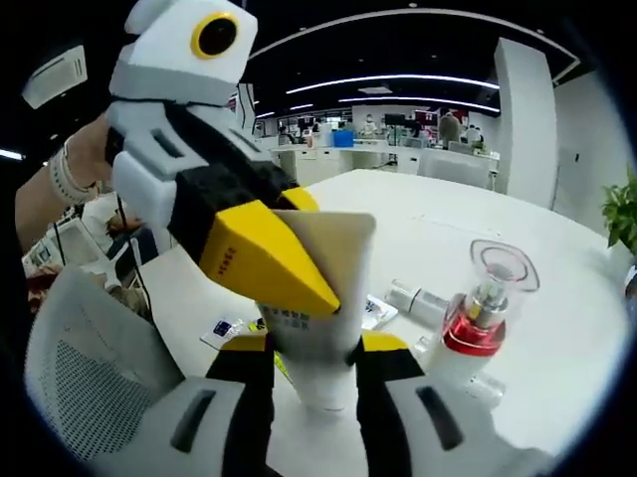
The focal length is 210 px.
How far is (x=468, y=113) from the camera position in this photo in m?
3.56

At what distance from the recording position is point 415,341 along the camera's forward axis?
0.20 meters

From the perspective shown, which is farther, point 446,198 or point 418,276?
point 446,198

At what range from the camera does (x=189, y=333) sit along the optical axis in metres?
0.23

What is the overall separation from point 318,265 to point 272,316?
0.03 meters

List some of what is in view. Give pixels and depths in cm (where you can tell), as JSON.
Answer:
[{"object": "round white table", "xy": [557, 328]}, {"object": "silver cylindrical bottle", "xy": [416, 299], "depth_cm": 23.1}, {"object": "flat printed sachet", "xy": [236, 329], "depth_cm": 24.0}, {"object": "white squeeze tube", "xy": [317, 358], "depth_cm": 8.6}]

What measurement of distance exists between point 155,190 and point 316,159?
9.496 ft

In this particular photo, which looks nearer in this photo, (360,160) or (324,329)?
(324,329)

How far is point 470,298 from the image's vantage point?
0.08 meters

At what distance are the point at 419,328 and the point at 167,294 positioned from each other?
1.324 feet

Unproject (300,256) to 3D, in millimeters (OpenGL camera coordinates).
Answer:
(-5, -6, -67)

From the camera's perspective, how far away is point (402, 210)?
554 mm

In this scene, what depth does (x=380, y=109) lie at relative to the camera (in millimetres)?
4549

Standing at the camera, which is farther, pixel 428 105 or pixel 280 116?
pixel 280 116

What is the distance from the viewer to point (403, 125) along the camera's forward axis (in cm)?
382.2

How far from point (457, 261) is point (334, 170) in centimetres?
248.3

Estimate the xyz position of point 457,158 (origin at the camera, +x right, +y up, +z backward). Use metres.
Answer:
(0.799, 0.452, -0.928)

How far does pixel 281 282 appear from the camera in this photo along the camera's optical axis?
0.06m
